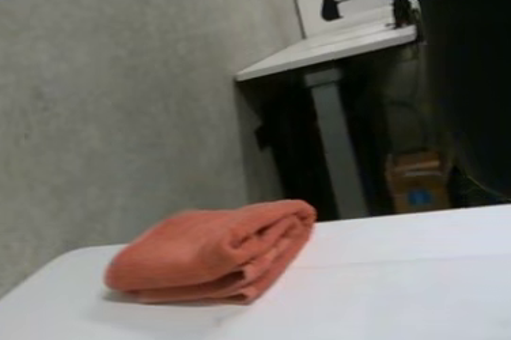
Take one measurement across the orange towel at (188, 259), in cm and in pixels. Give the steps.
Physical span ≈ 24.7 cm
Edge pixels: (106, 269), (305, 247)
Span in the image = √((305 − 106)² + (269 − 247)²) = 200 px
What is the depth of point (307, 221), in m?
0.698
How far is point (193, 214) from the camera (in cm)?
73.6
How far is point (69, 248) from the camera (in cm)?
94.2
